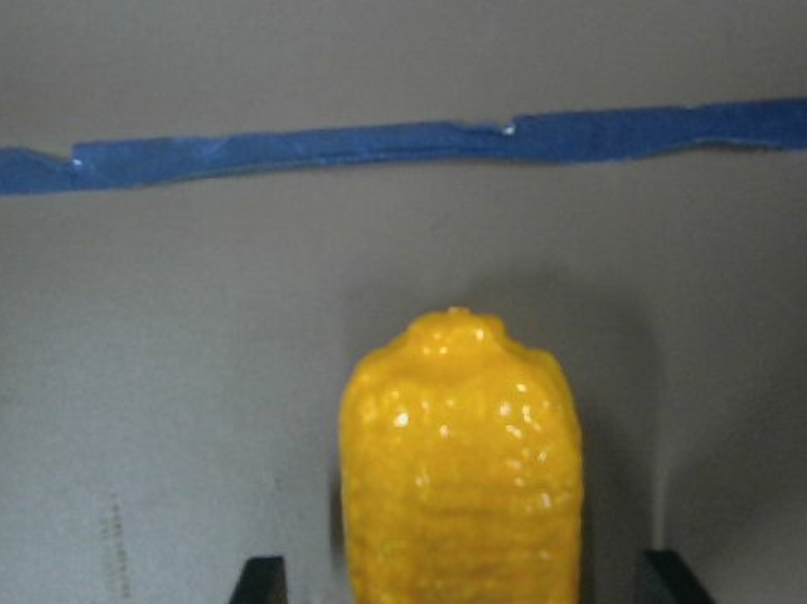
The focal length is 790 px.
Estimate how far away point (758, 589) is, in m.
0.158
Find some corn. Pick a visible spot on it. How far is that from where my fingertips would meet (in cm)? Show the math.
Where the fingertips would meet: at (460, 594), depth ≈ 16.0 cm
Corn: at (458, 424), depth ≈ 13.0 cm
Ahead = object depth − fingertip depth = 13.0 − 16.0 = -3.0 cm
Right of the fingertips ≈ -0.2 cm
Down from the fingertips ≈ -3.9 cm
Total distance = √(ahead² + right² + down²) = √((-3.0)² + (-0.2)² + (-3.9)²) = 4.9 cm
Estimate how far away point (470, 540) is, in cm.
13.2
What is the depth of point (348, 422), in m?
0.137
